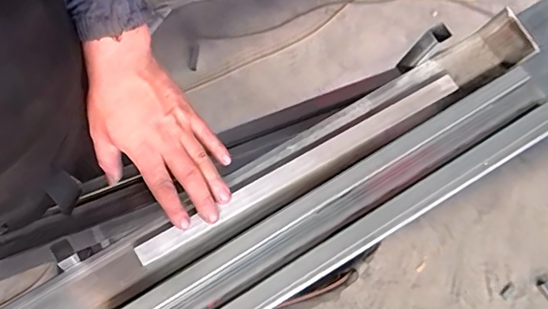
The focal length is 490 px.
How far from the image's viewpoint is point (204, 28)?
5.330 ft

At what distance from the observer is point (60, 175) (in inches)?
17.59

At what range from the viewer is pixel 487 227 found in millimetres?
1511

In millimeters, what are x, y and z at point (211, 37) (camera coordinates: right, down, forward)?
(-212, -366, 1609)

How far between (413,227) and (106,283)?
1147mm

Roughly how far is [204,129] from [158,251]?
13.5cm

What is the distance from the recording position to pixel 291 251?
20.45 inches

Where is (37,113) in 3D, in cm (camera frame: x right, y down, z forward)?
(-17.0, -2.9, 33.6)

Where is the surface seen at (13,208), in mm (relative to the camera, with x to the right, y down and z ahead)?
(-223, 45, 390)

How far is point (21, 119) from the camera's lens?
0.321 metres

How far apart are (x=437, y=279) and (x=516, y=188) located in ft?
1.184

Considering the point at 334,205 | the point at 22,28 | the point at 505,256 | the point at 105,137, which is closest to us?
the point at 22,28

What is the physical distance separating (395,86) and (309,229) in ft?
0.724

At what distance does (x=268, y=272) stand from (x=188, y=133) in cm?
16.3

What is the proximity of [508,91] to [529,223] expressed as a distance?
1055 mm

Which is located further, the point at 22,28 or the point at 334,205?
the point at 334,205

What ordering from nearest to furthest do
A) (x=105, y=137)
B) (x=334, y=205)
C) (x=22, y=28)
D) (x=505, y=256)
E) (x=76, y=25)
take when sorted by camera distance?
1. (x=22, y=28)
2. (x=76, y=25)
3. (x=105, y=137)
4. (x=334, y=205)
5. (x=505, y=256)

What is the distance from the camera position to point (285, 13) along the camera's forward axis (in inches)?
64.60

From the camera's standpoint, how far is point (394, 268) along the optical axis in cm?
143.0

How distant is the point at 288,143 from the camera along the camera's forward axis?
1.860 ft

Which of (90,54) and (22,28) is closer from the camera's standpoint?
(22,28)

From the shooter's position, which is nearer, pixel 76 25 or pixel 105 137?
pixel 76 25

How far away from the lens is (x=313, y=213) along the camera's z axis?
0.535 metres
